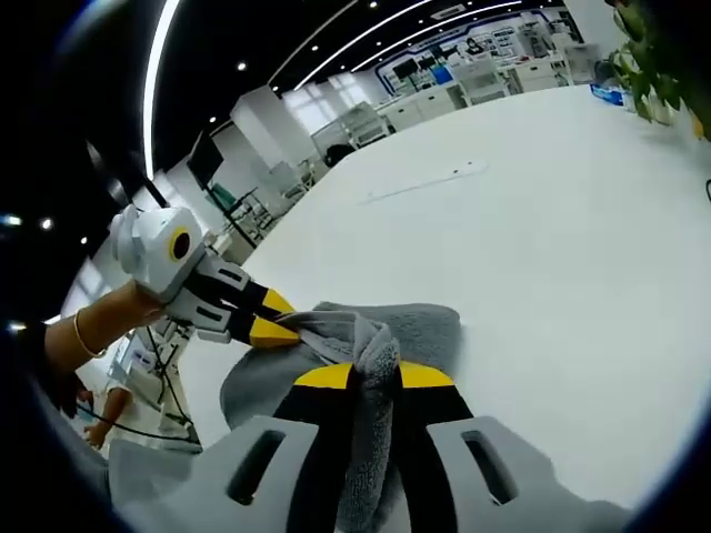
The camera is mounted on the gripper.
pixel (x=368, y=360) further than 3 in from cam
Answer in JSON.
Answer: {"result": true}
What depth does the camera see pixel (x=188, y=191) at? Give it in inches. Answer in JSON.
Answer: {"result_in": 143.5}
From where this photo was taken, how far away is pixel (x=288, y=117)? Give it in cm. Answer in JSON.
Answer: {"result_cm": 397.5}
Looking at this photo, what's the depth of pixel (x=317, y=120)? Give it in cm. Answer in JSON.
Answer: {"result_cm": 502.1}
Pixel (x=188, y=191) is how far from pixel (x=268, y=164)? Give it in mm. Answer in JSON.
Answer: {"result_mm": 1830}
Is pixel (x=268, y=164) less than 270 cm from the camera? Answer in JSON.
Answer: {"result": false}
